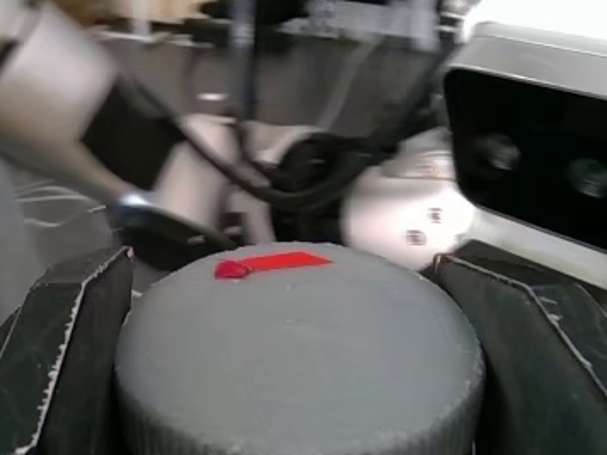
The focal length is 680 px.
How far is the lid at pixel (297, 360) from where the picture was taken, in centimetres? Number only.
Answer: 8.0
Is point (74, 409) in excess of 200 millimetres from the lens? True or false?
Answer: False
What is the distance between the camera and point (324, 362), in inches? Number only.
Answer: 3.2
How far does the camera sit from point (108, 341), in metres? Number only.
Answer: 0.081
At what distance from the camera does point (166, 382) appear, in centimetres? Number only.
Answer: 7.6
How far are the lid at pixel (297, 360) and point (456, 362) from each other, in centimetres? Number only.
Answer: 1.8
